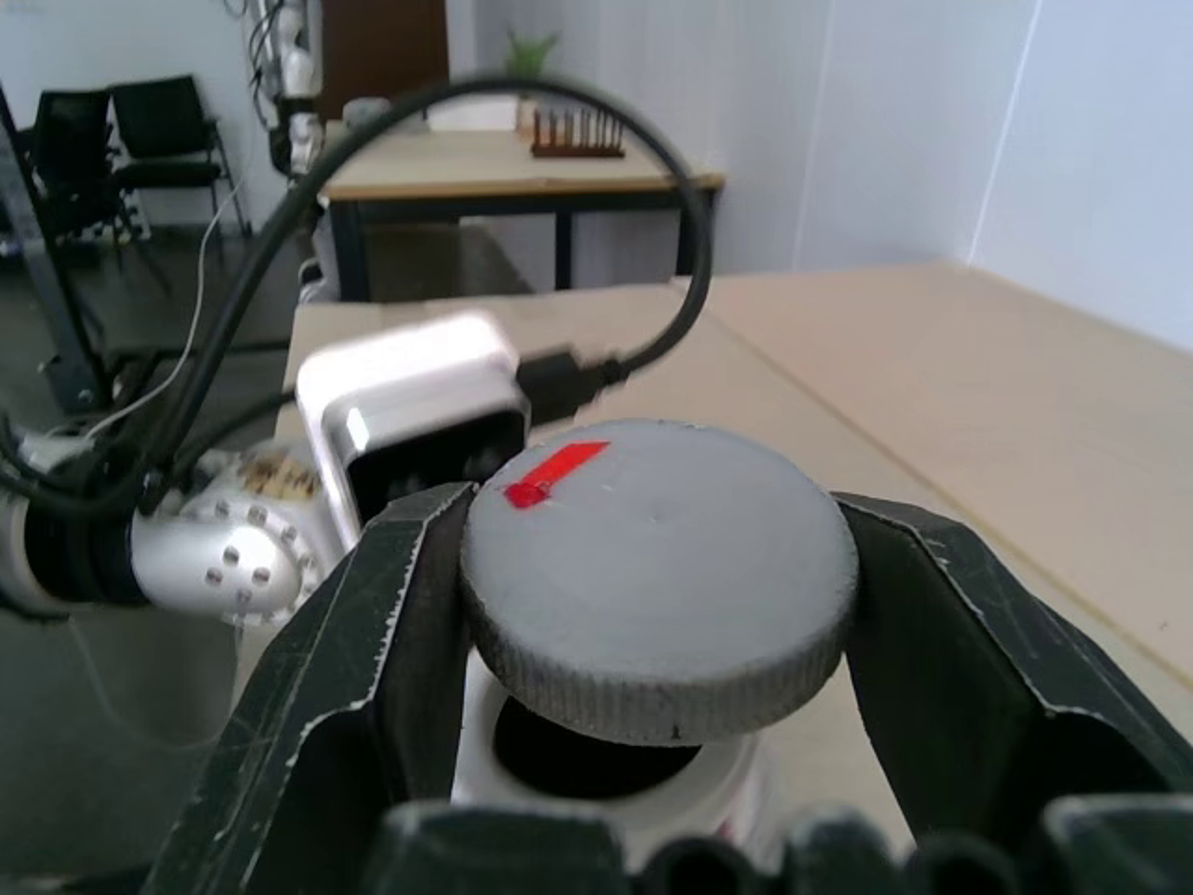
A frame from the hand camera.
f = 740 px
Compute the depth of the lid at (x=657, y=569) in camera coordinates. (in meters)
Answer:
0.086 m
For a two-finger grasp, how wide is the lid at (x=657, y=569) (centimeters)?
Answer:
4.6 cm
